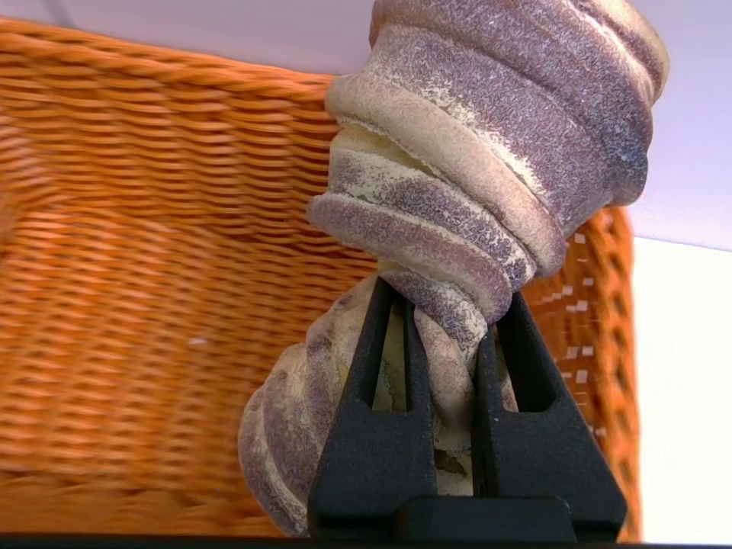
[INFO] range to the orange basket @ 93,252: 24 cm
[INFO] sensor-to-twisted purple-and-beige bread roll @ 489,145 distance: 8 cm
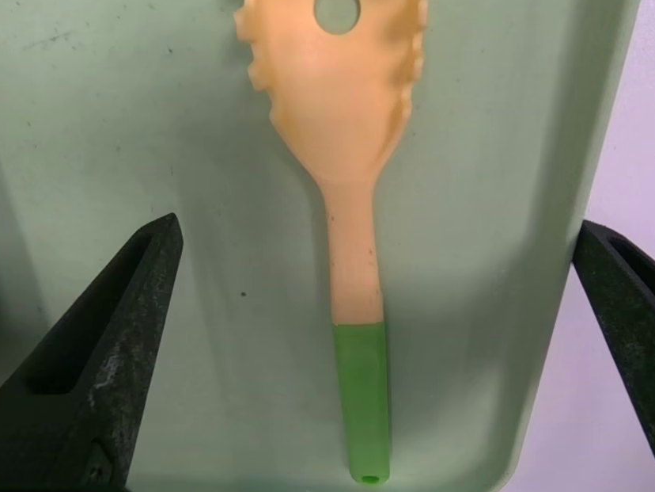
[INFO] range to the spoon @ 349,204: 12 cm
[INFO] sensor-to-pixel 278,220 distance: 13 cm
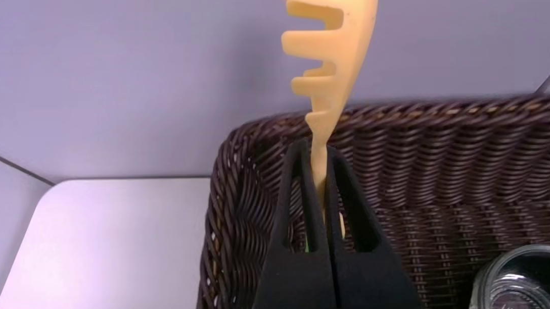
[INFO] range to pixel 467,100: 18 cm
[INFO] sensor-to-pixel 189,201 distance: 30 cm
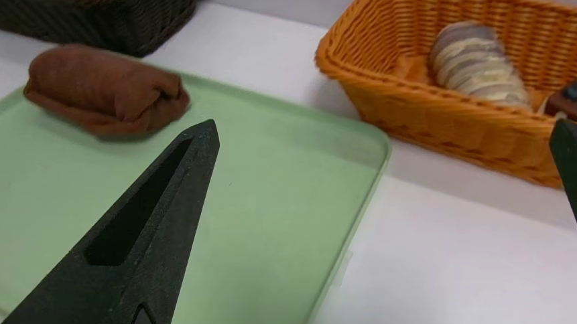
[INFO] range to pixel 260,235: 34 cm
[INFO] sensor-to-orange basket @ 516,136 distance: 31 cm
